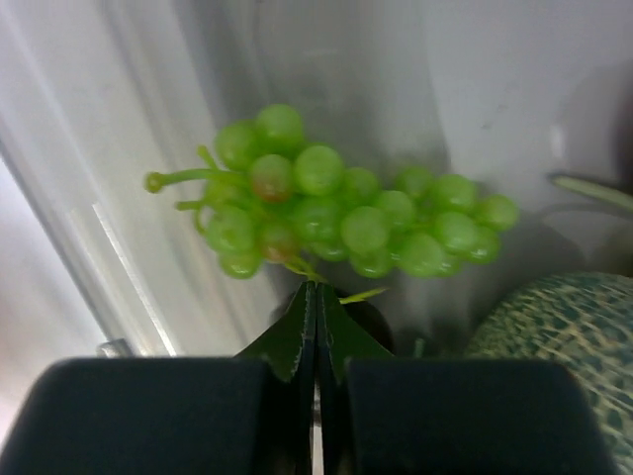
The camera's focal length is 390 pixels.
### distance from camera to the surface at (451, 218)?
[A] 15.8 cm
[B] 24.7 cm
A

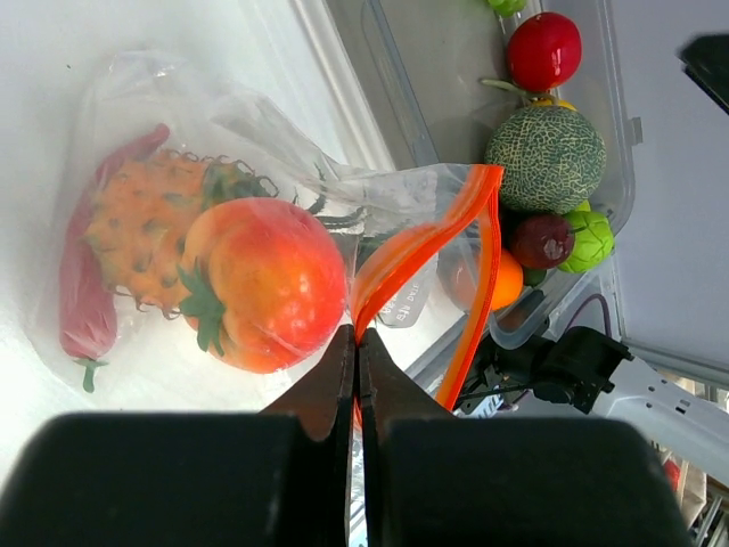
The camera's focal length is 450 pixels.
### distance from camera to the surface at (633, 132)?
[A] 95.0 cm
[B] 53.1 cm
B

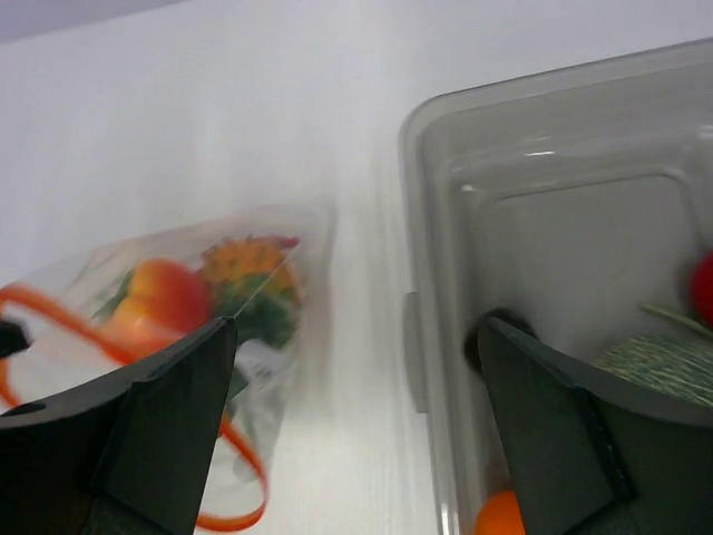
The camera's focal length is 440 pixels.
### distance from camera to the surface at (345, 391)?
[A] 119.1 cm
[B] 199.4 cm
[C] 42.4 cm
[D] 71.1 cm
C

